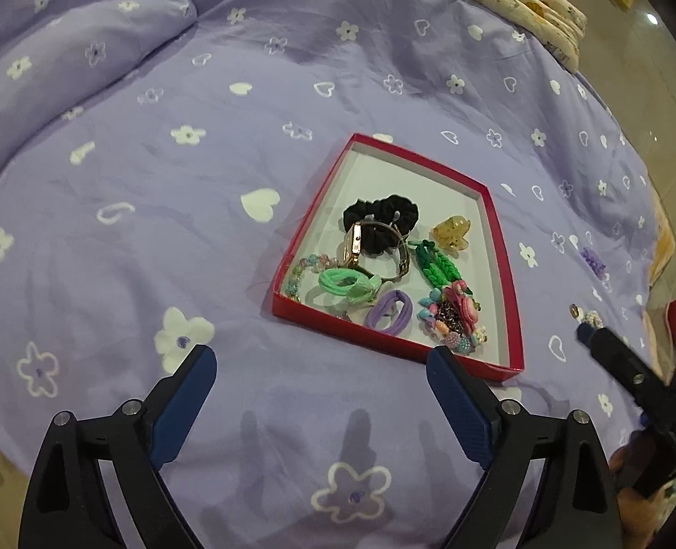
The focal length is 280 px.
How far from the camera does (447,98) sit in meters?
0.462

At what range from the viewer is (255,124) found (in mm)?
320

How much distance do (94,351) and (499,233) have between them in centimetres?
41.2

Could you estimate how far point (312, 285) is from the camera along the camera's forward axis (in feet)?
0.727

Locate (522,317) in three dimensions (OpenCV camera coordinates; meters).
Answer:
(0.212, 0.049, 0.270)

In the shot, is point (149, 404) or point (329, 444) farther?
point (329, 444)

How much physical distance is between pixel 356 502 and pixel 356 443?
3.5 centimetres

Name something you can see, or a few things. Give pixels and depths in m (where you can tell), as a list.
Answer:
- red-rimmed box (505, 263): 0.271 m
- black scrunchie (380, 217)
- ring (575, 312)
- gold watch (356, 244): 0.232 m
- purple hair tie (389, 315)
- mint hair tie (347, 285)

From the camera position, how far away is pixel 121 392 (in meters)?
0.129

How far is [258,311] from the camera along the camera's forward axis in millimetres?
190

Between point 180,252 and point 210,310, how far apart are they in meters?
0.055

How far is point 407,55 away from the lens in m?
0.412

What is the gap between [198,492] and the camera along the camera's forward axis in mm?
109

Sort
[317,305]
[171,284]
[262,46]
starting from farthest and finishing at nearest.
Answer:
[262,46], [317,305], [171,284]

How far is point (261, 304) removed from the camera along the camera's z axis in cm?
19.5

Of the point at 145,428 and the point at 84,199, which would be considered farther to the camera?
the point at 84,199

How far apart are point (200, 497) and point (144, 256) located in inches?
6.68

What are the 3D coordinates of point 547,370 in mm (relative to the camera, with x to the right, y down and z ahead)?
(228, 103, 230)
